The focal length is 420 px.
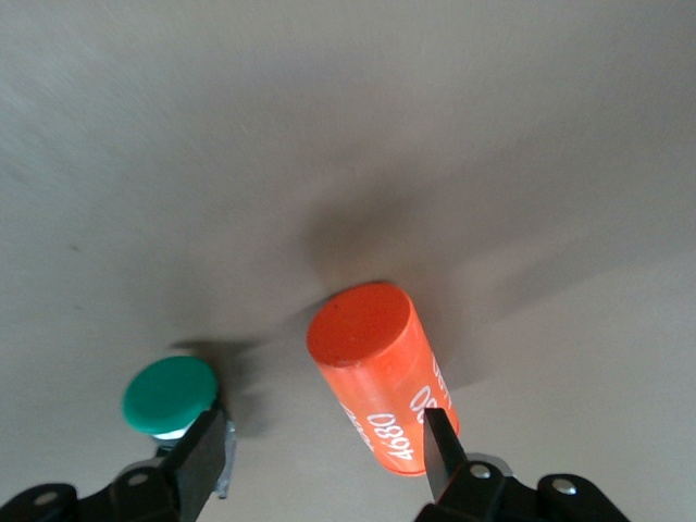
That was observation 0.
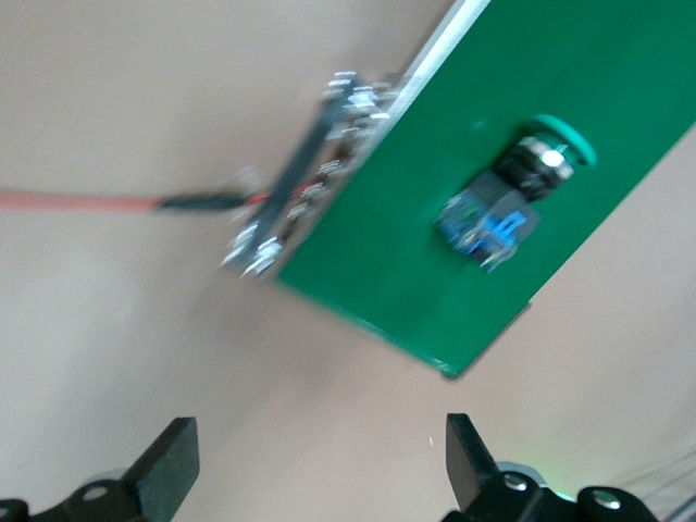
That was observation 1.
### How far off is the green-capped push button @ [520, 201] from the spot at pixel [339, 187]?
10.0cm

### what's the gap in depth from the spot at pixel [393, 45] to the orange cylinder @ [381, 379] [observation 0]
2.3cm

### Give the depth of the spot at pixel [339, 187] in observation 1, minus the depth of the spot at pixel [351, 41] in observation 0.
8.9cm

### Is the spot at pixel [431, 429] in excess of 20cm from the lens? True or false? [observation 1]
true

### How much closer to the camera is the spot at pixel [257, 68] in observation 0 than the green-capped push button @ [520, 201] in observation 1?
9.5cm

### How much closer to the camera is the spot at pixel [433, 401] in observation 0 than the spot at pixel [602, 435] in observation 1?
30.2cm

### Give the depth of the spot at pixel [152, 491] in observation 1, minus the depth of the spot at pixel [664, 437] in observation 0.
-14.3cm

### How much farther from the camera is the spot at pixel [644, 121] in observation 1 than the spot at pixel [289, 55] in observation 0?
9.9cm

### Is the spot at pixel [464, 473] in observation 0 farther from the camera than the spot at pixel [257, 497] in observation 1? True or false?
false

